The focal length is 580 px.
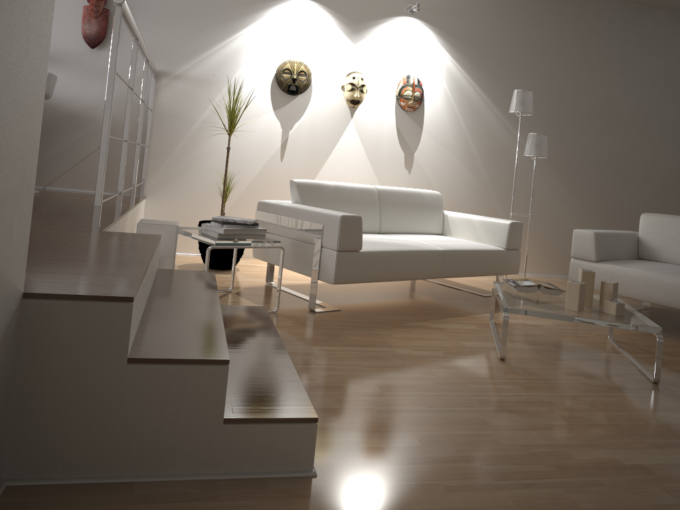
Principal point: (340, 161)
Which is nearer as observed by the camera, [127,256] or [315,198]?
[127,256]

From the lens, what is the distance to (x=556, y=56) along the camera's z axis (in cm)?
569

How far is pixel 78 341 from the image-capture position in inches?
55.6

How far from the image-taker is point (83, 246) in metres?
2.10

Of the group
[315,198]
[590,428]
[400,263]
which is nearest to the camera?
[590,428]

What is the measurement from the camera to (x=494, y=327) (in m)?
3.34

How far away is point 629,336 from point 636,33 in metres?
3.60

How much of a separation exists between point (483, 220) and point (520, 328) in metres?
1.11

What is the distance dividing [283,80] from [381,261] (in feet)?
7.12

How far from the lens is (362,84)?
5.09m

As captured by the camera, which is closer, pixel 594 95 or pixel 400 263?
pixel 400 263

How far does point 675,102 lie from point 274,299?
4.84 meters

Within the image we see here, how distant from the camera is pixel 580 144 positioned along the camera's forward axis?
5.76m

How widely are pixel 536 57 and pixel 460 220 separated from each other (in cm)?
206

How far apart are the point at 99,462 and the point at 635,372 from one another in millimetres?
2426

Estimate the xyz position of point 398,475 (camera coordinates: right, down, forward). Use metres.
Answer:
(0.16, 0.86, 1.59)

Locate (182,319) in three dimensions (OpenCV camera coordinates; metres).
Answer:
(-0.49, 0.49, 1.82)

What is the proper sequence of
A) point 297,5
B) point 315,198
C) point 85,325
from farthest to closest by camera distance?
point 297,5 → point 315,198 → point 85,325

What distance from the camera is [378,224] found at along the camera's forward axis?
13.9 ft

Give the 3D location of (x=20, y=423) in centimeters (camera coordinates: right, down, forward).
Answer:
(-76, 62, 138)

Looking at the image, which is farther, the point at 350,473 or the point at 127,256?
the point at 127,256

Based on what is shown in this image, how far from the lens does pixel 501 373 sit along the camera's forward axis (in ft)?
8.39

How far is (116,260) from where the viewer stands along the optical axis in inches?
74.7
